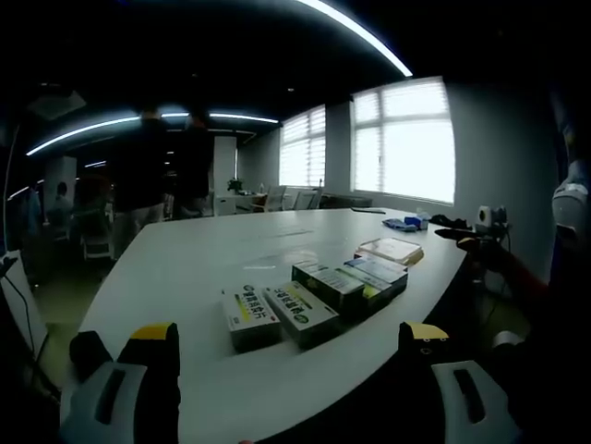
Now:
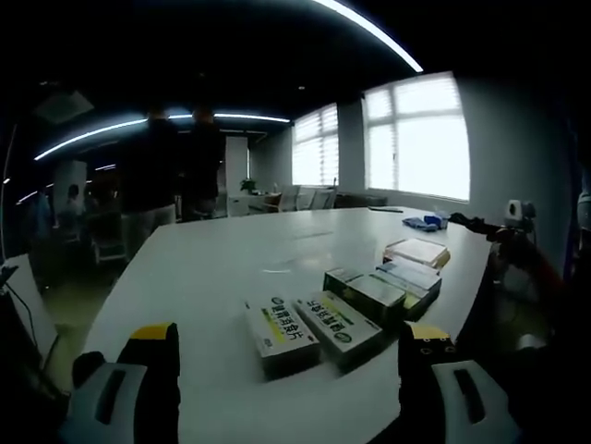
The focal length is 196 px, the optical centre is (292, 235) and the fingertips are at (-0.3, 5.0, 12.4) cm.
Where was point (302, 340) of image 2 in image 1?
[265, 319]
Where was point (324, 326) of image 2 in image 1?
[286, 309]
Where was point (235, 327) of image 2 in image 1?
[211, 312]
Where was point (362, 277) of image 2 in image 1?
[326, 269]
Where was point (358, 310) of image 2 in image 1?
[320, 297]
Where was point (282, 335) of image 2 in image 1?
[248, 315]
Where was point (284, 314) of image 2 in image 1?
[253, 298]
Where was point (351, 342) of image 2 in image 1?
[307, 323]
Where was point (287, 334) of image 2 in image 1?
[253, 314]
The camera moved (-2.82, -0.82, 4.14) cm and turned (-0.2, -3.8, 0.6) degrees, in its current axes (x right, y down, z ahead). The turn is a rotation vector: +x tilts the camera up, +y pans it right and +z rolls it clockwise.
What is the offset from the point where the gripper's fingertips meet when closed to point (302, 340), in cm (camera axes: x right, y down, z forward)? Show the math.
Match in image 1: (265, 319)
Lens distortion: too large to triangulate
Estimated depth ≈ 19.2 cm
Right of the camera ≈ 1.1 cm
Down from the camera ≈ 11.5 cm
From the fingertips = (right, down, depth) - fingertips = (1.1, 11.5, 19.2) - (-0.3, 5.0, 12.4) = (1.4, 6.5, 6.8) cm
Between the fingers? no
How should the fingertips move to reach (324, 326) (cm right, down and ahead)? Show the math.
Match in image 1: (286, 309)
Lens distortion: too large to triangulate
Estimated depth ≈ 20.9 cm
Right of the camera ≈ 3.8 cm
Down from the camera ≈ 10.7 cm
From the fingertips = (right, down, depth) - fingertips = (3.8, 10.7, 20.9) - (-0.3, 5.0, 12.4) = (4.1, 5.7, 8.5) cm
Between the fingers? no
